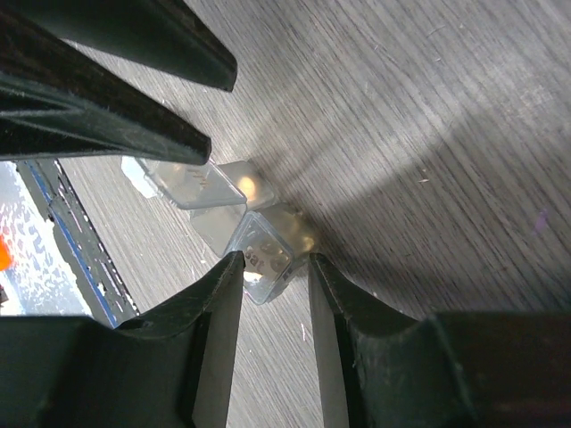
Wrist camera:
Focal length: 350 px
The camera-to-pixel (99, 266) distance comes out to 32.9 cm.
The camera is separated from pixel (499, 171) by 10.1 cm.
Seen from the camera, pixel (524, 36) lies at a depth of 8.8 cm.
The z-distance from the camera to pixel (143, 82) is 19.8 cm.
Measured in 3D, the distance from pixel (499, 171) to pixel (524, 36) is 3.5 cm.
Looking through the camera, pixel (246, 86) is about 15.1 cm away.
